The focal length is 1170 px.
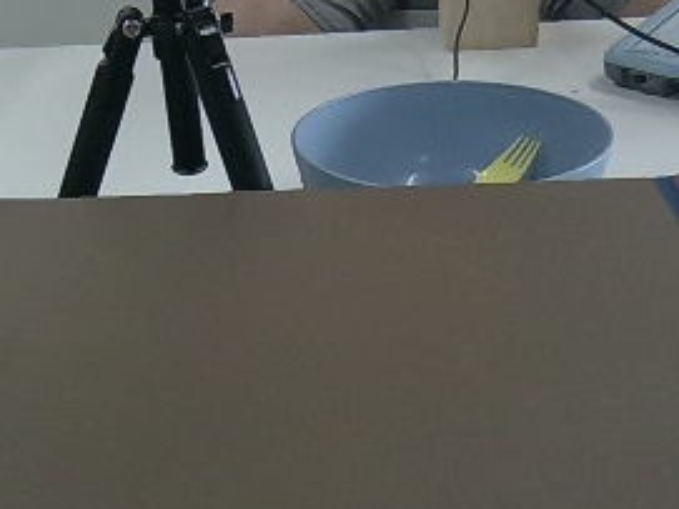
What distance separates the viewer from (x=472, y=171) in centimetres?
80.6

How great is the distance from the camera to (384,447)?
0.429 metres

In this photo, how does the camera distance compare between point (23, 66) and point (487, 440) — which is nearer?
point (487, 440)

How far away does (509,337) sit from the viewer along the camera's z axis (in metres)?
0.498

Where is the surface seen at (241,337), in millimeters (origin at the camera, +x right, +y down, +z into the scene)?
(-42, 36, 503)

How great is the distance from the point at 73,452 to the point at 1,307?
0.131 meters

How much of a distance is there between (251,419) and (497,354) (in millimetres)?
109

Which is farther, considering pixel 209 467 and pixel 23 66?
pixel 23 66

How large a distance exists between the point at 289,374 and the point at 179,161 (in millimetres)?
276

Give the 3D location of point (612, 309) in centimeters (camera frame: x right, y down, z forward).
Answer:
(11.8, 2.4, 51.8)

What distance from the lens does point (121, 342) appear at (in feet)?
1.644

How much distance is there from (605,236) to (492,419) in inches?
6.78

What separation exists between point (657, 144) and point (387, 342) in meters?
0.533

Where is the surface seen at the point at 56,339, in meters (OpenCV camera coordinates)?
(-0.125, 0.037, 0.505)

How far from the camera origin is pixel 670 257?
0.562 meters

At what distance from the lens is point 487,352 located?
0.488m

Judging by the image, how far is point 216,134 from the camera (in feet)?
2.221

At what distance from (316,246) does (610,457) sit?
0.209m

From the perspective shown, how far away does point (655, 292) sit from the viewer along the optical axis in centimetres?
53.1

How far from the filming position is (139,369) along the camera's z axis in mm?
481
